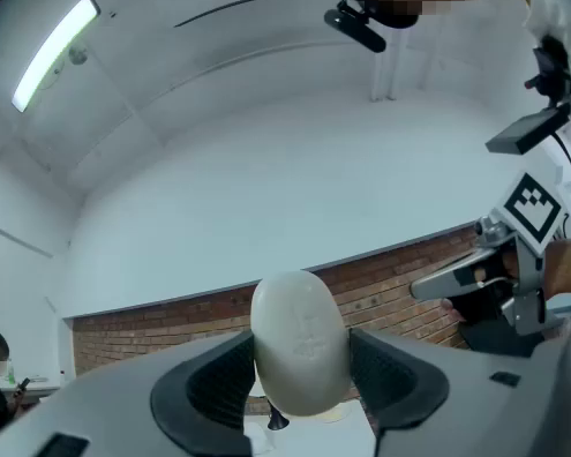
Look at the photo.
<question>how far away is the point at (227, 307) from the camera in this shot</question>
<answer>About 88.8 centimetres</answer>
<question>How far is the soap at (299, 342) from where the picture was taken?</question>
<answer>About 8.0 centimetres</answer>
<question>Guess how far the point at (330, 236) is from the lens.</question>
<answer>About 82.6 centimetres</answer>
<question>Determine the distance from the point at (330, 236) to the soap at (299, 342).</question>
<answer>About 77.5 centimetres</answer>
<question>Checking: how far is the point at (320, 140) from my camera right now?</question>
<answer>About 117.2 centimetres</answer>
<question>checking depth order, the point at (188, 204) or the point at (269, 373) nearer the camera?</question>
<answer>The point at (269, 373)</answer>
